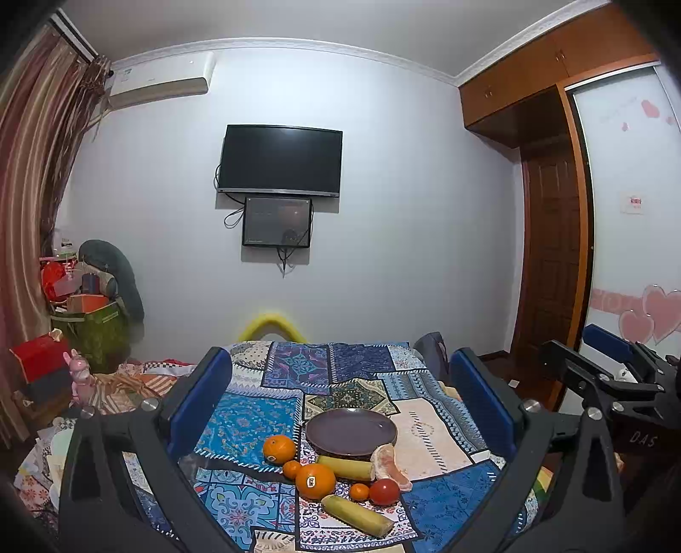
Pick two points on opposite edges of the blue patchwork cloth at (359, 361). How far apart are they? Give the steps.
Physical span ≈ 19.4 cm
Edges: (334, 363), (392, 360)
Span in pixels = √((392 - 334)² + (363 - 360)²) = 58 px
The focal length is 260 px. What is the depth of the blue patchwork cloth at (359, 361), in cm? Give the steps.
Distance from the camera = focal length · physical span / span in pixels = 260 · 19.4 / 58 = 87.0 cm
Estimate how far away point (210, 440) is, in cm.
38.2
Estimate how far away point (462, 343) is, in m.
1.951
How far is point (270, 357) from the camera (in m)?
0.771
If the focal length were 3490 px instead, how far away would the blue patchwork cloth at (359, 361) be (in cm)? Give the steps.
Distance from the camera = focal length · physical span / span in pixels = 3490 · 19.4 / 58 = 1167.3 cm
